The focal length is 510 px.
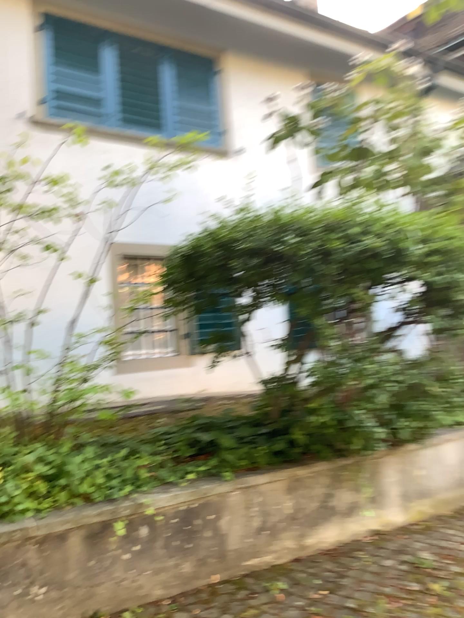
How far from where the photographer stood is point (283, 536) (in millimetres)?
2912

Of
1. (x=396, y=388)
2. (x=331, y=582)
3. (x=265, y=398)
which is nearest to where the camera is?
(x=331, y=582)

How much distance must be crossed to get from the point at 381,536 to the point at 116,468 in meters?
1.72

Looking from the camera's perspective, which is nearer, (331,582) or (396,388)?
(331,582)

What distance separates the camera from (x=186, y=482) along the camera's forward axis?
2.69 meters

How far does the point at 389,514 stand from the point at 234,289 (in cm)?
187

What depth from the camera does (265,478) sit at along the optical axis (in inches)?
114

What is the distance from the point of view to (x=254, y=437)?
3221mm

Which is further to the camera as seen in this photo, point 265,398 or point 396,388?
point 265,398

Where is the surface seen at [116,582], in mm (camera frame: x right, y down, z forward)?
(-534, 1299, 2383)

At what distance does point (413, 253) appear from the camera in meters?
2.67

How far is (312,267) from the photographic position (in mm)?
2539

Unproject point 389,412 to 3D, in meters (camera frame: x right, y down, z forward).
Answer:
(0.90, 0.63, 2.92)

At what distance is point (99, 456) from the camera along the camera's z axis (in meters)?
2.84

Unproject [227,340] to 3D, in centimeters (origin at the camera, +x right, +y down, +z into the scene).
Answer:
(-3, 26, 347)

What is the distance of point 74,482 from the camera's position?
8.13 ft

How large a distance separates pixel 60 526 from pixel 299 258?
1650 millimetres

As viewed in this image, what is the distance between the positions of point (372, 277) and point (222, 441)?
4.38 ft

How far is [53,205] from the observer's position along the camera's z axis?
2.59 metres

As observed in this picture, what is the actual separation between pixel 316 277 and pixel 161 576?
1.65m

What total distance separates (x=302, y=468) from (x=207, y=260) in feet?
4.42

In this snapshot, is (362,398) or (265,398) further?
(265,398)

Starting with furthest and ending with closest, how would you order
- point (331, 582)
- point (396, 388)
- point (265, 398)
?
point (265, 398), point (396, 388), point (331, 582)
